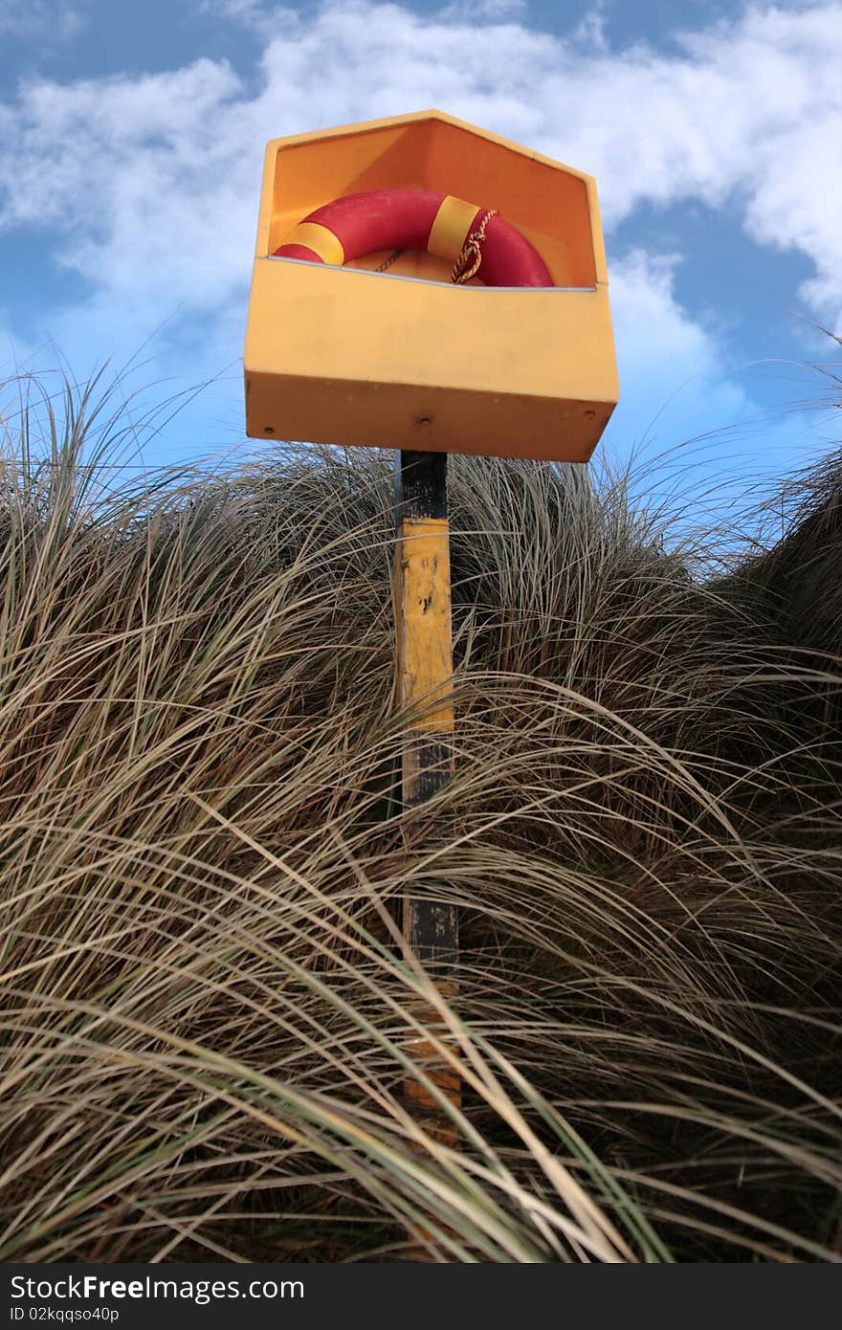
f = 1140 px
From this photo, how wide is the yellow wooden housing located at [423, 318]? Roughly is fine.
Answer: roughly 3 ft
Let me know the depth of the yellow wooden housing located at [423, 318]. Roughly is fine.
Answer: roughly 9 ft
